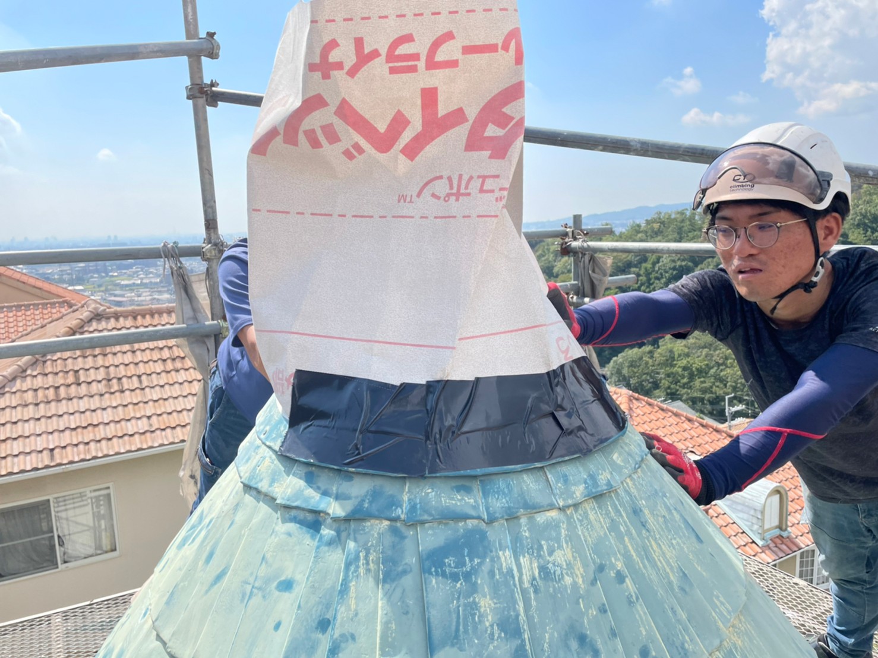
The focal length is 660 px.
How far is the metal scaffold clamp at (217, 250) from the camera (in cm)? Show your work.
Opposite edges: (201, 245), (229, 245)
True size ≈ 18.1 cm
Size in the image = 229 - 201 = 28 px
Distance from the camera = focal length * true size / size in the image = 660 * 18.1 / 28 = 426.6 cm
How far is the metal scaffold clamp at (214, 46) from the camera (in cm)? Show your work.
Opposite edges: (210, 31), (215, 59)
True size ≈ 17.4 cm
Size in the image = sqrt((215 - 210)^2 + (59 - 31)^2) = 28 px
Distance from the camera = focal length * true size / size in the image = 660 * 17.4 / 28 = 410.1 cm
